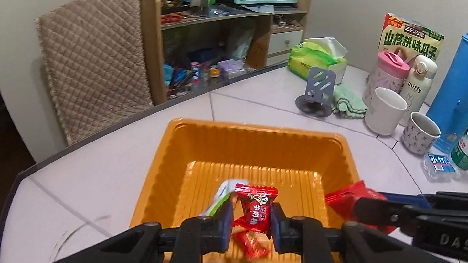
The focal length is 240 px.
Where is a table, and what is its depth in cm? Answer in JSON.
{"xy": [129, 151], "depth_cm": 38.2}
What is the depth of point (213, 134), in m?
0.36
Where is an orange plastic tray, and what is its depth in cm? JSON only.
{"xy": [258, 144], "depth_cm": 36.5}
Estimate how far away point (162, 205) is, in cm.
28.1
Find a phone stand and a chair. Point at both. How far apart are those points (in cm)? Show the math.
Phone stand: pixel (318, 91), depth ≈ 48.6 cm
Chair: pixel (94, 60), depth ≈ 75.3 cm
Gap in the image plane ≈ 79.5 cm
Depth gap = 75.3 − 48.6 = 26.7 cm
Distance = √(gap in the image plane² + depth gap²) = √(79.5² + 26.7²) = 83.9 cm
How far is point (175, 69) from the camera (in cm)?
99.2
